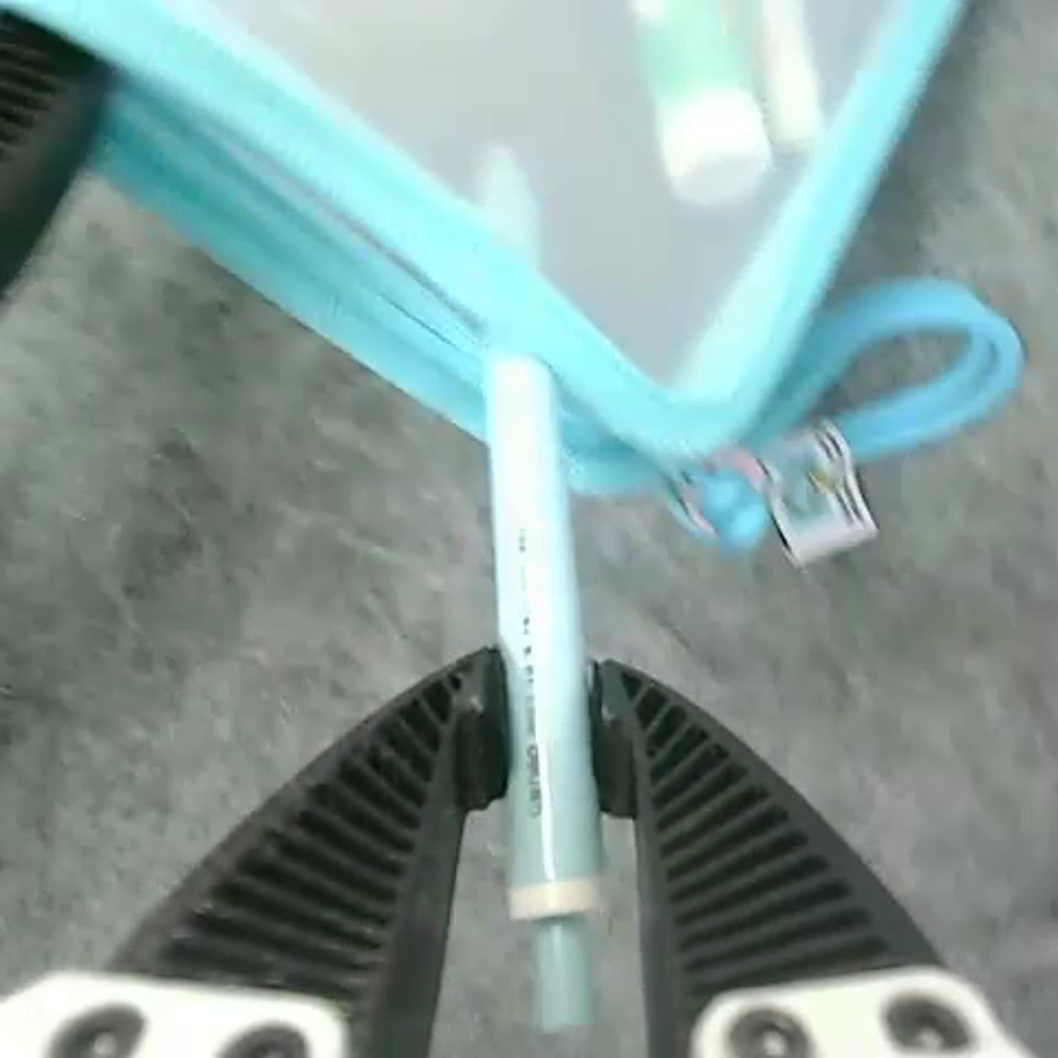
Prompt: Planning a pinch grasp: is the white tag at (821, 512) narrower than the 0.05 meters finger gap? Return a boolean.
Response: true

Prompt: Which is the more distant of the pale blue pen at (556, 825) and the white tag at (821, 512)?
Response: The white tag is further.

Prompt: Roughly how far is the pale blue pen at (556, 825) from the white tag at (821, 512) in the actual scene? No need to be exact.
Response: Around 6 inches.

